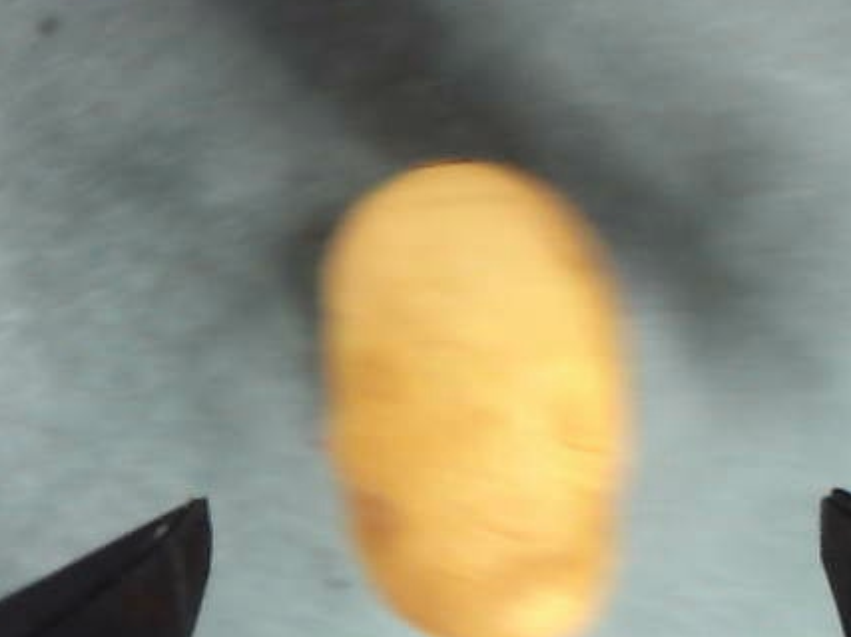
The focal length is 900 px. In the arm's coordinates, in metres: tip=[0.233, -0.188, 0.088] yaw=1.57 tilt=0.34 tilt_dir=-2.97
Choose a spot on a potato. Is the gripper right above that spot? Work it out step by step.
Potato: pixel (475, 403)
Going straight down, the gripper lands at: (526, 494)
Gap right in the picture ~ -0.009 m
Gap up in the picture ~ 0.016 m
Picture right, in the arm's axes = (cos(yaw), sin(yaw)) = (cos(1.57), sin(1.57)) = (0.001, 1.000)
Picture up, in the arm's axes = (-sin(yaw), cos(yaw)) = (-1.000, 0.001)
Move = gap right * picture right + gap up * picture up = -0.009 * (0.001, 1.000) + 0.016 * (-1.000, 0.001) = (-0.016, -0.009) m
Goal = tip + move = (0.233, -0.188) + (-0.016, -0.009) = (0.217, -0.197) m
Length of the move = sqrt((-0.016)**2 + (-0.009)**2) = 0.018 m
Lined up (within 0.02 m)? 0.018 < 0.02, so yes
